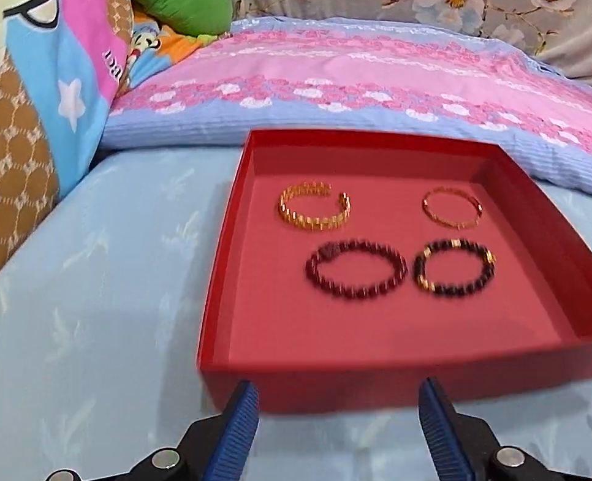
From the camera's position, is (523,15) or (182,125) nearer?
(182,125)

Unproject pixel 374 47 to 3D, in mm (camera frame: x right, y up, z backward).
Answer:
(160, 433, -746)

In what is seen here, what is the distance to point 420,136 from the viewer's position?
327 mm

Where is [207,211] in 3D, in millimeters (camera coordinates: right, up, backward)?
(-75, 25, -315)

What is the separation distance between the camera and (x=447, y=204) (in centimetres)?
32.1

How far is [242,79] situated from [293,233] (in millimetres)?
325

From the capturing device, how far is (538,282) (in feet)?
0.797

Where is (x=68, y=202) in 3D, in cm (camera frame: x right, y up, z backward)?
(-23.2, 4.5, -33.4)

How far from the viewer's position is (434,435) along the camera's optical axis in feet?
0.279

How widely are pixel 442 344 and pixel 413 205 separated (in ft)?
0.483

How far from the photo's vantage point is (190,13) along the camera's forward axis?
703mm

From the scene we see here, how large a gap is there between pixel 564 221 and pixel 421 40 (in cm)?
83.9

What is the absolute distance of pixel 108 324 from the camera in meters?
0.219

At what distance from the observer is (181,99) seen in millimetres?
448

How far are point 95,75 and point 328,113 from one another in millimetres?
291

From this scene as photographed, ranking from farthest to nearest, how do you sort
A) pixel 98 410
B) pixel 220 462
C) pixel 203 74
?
1. pixel 203 74
2. pixel 98 410
3. pixel 220 462

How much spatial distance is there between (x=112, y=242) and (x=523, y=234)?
344 millimetres

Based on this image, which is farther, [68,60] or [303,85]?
[303,85]

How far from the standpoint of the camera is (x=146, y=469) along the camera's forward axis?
2.67 inches

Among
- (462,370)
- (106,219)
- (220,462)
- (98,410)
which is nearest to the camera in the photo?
(220,462)

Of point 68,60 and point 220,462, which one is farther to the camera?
point 68,60

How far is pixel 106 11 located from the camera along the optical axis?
1.392 feet

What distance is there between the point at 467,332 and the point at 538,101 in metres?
0.605
